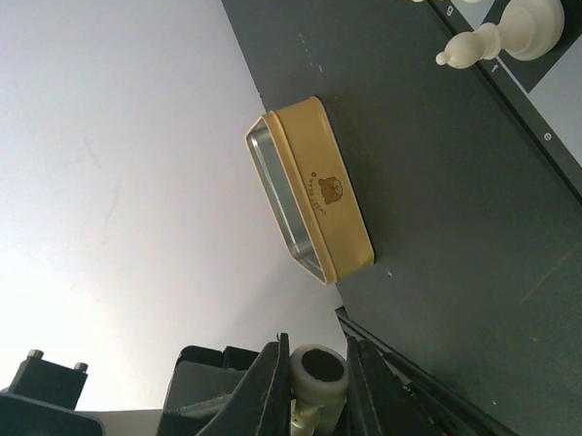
Prompt: Looking at this photo, what's the depth of the board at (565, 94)?
Response: 11.9cm

Prompt: The white pawn at (530, 26): how far in front of the fingers, along the direction the hand points?
Response: 5.4cm

Prompt: vertical offset, wrist-cam image, gripper line to the board
Response: Up 5.8cm

Prompt: Calculate the tool-frame translation, excluding approach, that aligns the gripper with the white pawn at (530, 26).
Response: Right 6.1cm, up 7.6cm

